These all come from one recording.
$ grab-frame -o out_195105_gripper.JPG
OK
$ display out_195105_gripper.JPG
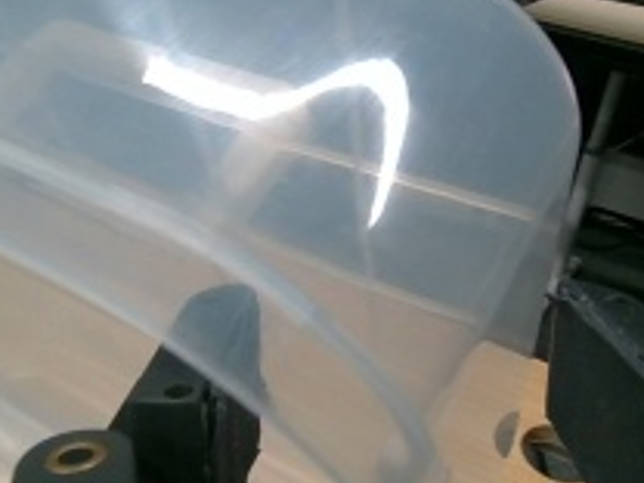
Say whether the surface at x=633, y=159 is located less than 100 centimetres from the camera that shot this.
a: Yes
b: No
b

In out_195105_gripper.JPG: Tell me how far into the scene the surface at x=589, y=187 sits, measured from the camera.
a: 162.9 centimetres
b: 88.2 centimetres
a

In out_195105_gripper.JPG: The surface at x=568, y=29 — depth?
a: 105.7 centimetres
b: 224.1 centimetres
a

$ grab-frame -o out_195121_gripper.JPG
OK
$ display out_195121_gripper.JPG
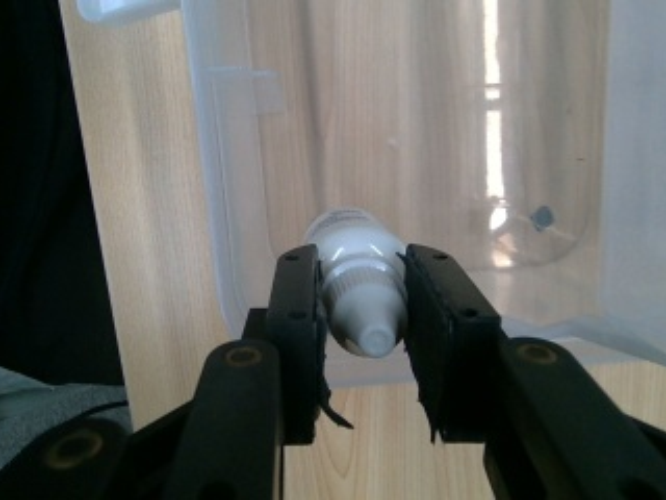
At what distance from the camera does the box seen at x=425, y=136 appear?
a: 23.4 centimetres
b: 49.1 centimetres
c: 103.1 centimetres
a

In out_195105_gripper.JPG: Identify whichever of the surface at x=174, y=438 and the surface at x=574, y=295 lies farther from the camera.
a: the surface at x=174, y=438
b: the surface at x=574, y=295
b

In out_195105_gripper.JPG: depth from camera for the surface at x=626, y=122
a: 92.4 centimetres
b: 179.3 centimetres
b

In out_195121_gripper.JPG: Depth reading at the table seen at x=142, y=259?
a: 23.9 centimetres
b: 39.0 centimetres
a

